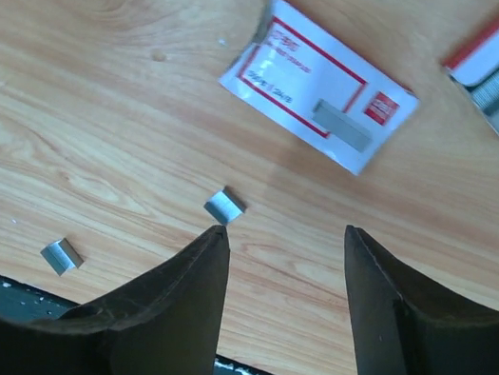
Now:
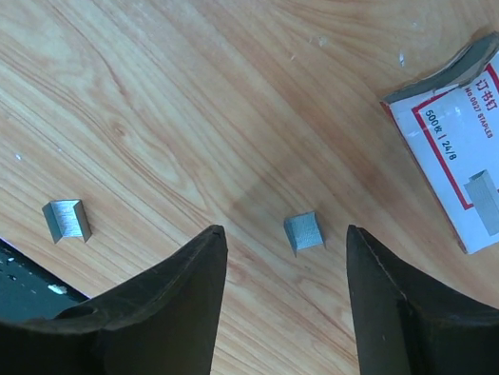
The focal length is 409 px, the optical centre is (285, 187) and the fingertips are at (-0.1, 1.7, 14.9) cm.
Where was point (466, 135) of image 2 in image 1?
[288, 78]
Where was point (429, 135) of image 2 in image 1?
[259, 90]
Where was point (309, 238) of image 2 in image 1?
[233, 209]
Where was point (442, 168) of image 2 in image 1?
[286, 112]
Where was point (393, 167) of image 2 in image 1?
[260, 127]
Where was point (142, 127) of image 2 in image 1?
[76, 168]
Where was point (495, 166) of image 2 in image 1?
[327, 92]
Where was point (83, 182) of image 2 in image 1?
[60, 224]
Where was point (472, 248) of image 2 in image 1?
[354, 169]
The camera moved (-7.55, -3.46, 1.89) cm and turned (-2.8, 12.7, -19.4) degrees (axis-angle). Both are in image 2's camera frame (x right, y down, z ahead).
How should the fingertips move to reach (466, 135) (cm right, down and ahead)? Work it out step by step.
In image 1: (288, 78)
Lens distortion: small
With the camera's turn undone = (288, 78) rotated by (2.8, -12.7, 19.4) degrees = (238, 47)
Parallax in x = 238 - 466 = -228 px
Pixels from centre = 238 - 285 = -47 px
Depth = (focal length * move right - pixels from centre * move ahead) / parallax = (409 * (-7.55) - (-47) * 1.89) / (-228) = (-3087.95 - (-88.83)) / (-228) = -2999.12 / (-228) = 13.2 cm
Right of the camera = (x - centre x) * depth / focal length = (466 - 285) * 13.2 / 409 = 5.8 cm
Down from the camera = (y - centre y) * depth / focal length = (135 - 187) * 13.2 / 409 = -1.7 cm
From the fingertips = (right, down, depth) - fingertips = (5.8, -1.7, 13.2) - (-0.1, 1.7, 14.9) = (5.9, -3.4, -1.7) cm
Between the fingers? no
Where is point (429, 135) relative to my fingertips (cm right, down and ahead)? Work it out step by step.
In image 1: (259, 90)
Lens distortion: small
With the camera's turn undone = (259, 90) rotated by (2.8, -12.7, 19.4) degrees = (205, 47)
Parallax in x = 205 - 429 = -224 px
Pixels from centre = 205 - 285 = -80 px
Depth = (focal length * move right - pixels from centre * move ahead) / parallax = (409 * (-7.55) - (-80) * 1.89) / (-224) = (-3087.95 - (-151.2)) / (-224) = -2936.75 / (-224) = 13.1 cm
Right of the camera = (x - centre x) * depth / focal length = (429 - 285) * 13.1 / 409 = 4.6 cm
Down from the camera = (y - centre y) * depth / focal length = (135 - 187) * 13.1 / 409 = -1.7 cm
From the fingertips = (right, down, depth) - fingertips = (4.6, -1.7, 13.1) - (-0.1, 1.7, 14.9) = (4.7, -3.4, -1.8) cm
Between the fingers? no
